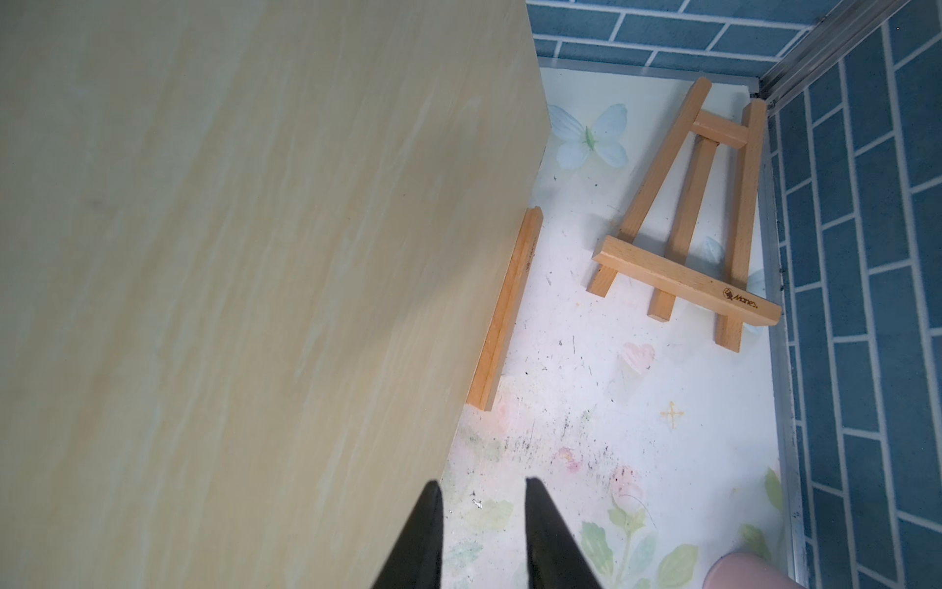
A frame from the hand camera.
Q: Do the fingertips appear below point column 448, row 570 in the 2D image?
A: No.
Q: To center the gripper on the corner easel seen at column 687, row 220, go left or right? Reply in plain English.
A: The side of the gripper that the corner easel seen at column 687, row 220 is on is the right.
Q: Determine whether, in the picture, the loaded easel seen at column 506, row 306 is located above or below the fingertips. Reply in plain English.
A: In the picture, the loaded easel seen at column 506, row 306 is above the fingertips.
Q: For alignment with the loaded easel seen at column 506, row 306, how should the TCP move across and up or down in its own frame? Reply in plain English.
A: The in-plane displacement from the gripper axis to the loaded easel seen at column 506, row 306 amounts to 2.7 centimetres right and 5.6 centimetres down.
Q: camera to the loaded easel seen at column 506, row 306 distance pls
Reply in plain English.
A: The range from the camera to the loaded easel seen at column 506, row 306 is 32.1 centimetres.
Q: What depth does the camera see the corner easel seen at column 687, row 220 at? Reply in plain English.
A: The corner easel seen at column 687, row 220 appears at a camera distance of 39.0 centimetres.
